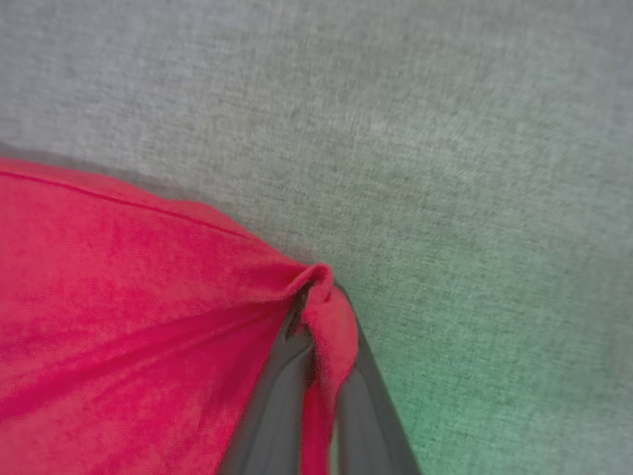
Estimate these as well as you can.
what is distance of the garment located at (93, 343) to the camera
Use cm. 9.3 cm
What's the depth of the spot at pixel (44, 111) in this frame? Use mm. 97 mm
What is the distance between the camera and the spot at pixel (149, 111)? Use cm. 9.6 cm
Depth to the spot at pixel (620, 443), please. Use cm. 9.7 cm
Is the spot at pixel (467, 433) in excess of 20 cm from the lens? No
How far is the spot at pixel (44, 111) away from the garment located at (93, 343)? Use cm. 7.2 cm
